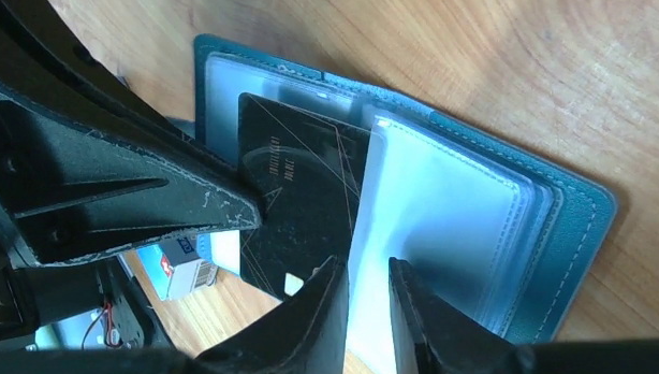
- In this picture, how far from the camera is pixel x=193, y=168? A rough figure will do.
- 17 centimeters, roughly.
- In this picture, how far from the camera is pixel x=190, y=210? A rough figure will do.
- 18 centimeters, roughly.
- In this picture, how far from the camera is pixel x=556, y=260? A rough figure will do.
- 11 centimeters, roughly.
